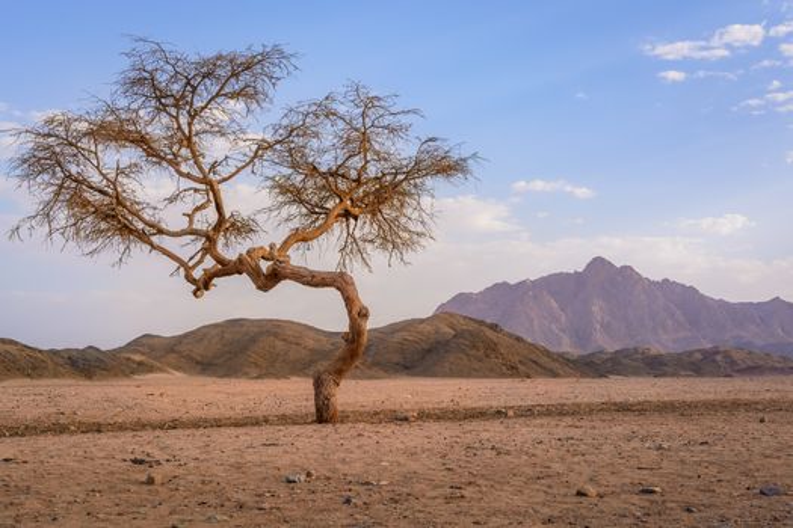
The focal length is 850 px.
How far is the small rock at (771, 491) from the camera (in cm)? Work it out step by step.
Edges: (758, 491), (784, 490)
Physical size ≈ 24.4 cm
Size in pixels = √((784 - 758)² + (491 - 490)²) = 26 px
Distance from the camera = focal length × physical size / size in pixels = 850 × 24.4 / 26 = 797.7 cm
